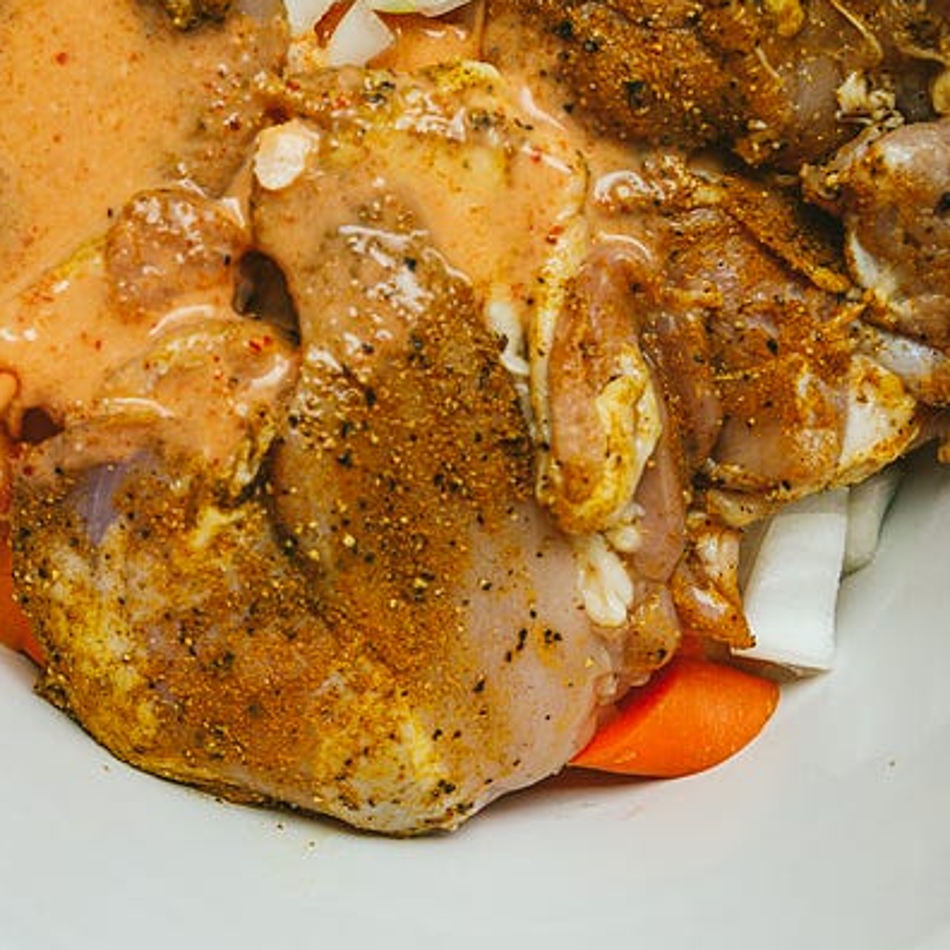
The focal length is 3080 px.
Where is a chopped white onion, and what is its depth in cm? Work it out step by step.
Pixel: (797, 581)
Endpoints: (785, 670), (814, 492)
Apparent span = sqrt((814 - 785)**2 + (670 - 492)**2) = 180 px
Actual span ~ 2.6 cm
Distance = focal length * actual span / apparent span = 3080 * 2.6 / 180 = 44.5 cm
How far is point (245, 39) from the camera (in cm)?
45.1
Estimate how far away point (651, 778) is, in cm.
45.7
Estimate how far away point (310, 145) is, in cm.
44.2
